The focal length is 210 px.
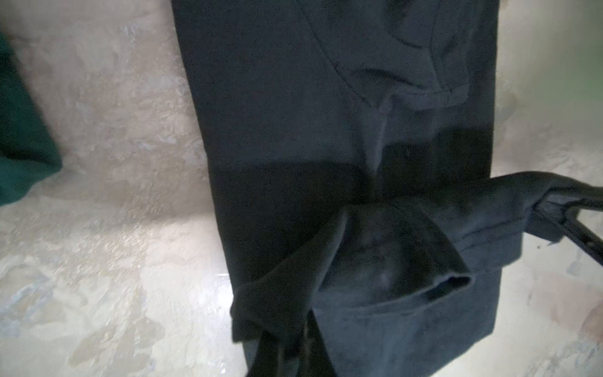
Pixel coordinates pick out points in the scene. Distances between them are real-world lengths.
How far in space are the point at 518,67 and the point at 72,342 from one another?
387 millimetres

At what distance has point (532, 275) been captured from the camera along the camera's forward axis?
243 millimetres

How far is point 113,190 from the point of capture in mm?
119

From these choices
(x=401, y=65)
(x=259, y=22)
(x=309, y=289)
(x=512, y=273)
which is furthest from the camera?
(x=512, y=273)

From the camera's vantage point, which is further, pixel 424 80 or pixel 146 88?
pixel 424 80

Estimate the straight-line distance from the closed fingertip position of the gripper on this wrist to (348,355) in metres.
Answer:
0.081

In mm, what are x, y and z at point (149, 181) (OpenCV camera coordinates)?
(-83, -1, 123)

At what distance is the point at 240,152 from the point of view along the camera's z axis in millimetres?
122

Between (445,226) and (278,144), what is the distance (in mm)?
112

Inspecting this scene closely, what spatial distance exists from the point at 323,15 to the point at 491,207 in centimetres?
15.6

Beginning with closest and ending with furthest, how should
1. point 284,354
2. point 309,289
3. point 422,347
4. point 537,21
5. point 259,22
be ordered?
point 284,354 < point 309,289 < point 259,22 < point 422,347 < point 537,21

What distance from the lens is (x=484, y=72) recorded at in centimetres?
16.7

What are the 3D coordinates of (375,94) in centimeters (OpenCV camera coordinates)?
(5.4, -5.3, 13.5)

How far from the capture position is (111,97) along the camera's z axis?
113mm

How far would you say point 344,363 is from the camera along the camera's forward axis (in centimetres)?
13.9

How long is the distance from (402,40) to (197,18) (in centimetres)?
12.5

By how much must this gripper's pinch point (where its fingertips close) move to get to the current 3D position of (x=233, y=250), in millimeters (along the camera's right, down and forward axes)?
(-34, -13, 33)

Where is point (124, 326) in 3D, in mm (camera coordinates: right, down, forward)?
(-104, 83, 131)

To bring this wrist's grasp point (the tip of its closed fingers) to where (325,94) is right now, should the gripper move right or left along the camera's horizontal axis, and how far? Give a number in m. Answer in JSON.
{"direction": "right", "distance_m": 0.021}

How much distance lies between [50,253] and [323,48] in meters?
0.188

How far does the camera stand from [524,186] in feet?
0.469

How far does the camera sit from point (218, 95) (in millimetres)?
117

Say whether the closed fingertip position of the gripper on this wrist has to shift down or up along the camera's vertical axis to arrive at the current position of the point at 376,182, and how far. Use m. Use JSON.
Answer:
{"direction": "up", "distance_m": 0.051}

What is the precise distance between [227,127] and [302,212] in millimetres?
64

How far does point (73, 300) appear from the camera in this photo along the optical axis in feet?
0.399

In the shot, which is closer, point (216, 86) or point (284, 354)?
point (284, 354)

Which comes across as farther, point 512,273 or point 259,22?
point 512,273
